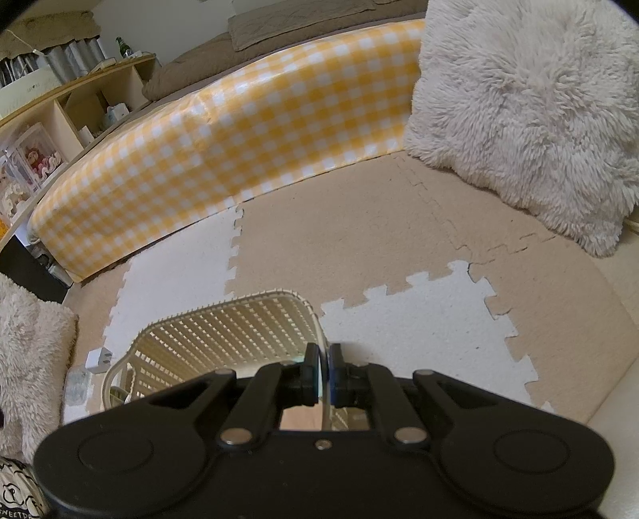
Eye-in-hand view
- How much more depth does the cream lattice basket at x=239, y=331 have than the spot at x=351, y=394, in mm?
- 136 millimetres
